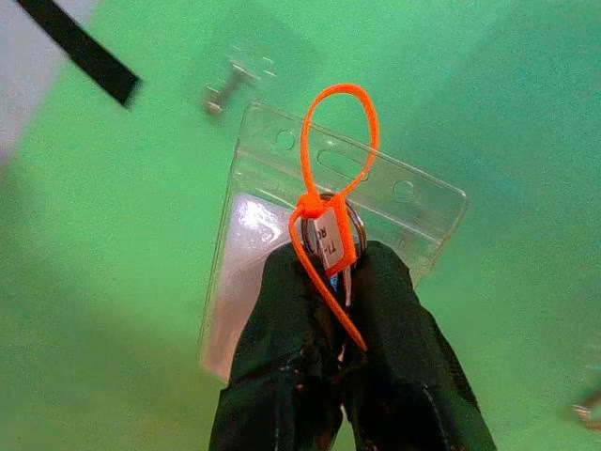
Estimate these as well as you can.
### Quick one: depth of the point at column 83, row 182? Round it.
Roughly 18 cm

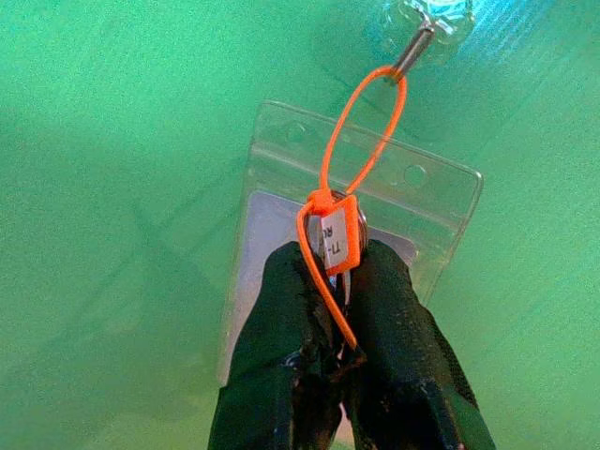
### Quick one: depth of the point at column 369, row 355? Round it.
Roughly 6 cm

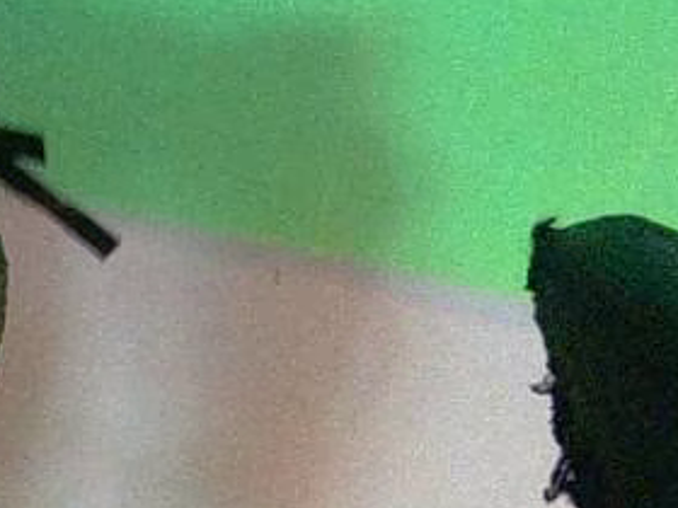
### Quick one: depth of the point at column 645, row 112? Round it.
Roughly 36 cm

